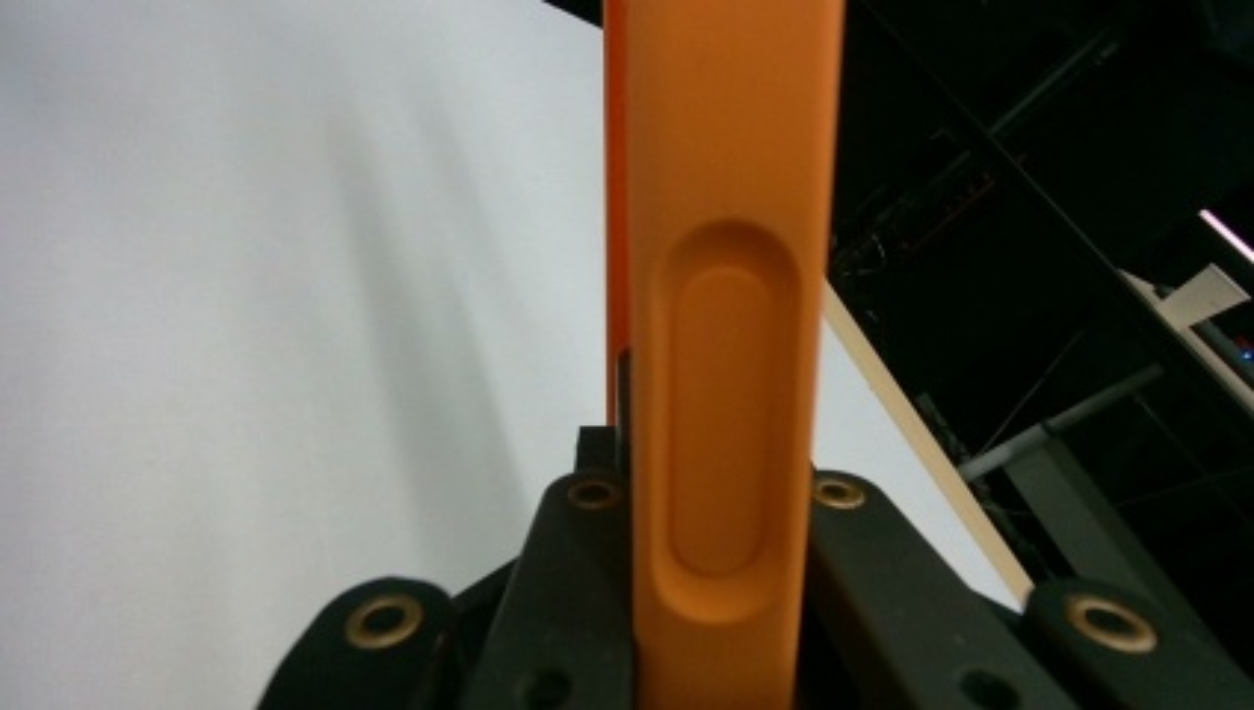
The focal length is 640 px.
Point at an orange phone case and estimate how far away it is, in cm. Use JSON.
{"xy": [734, 72], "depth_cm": 4.0}
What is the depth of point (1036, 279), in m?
1.528
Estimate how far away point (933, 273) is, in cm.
186.7
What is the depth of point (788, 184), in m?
0.042
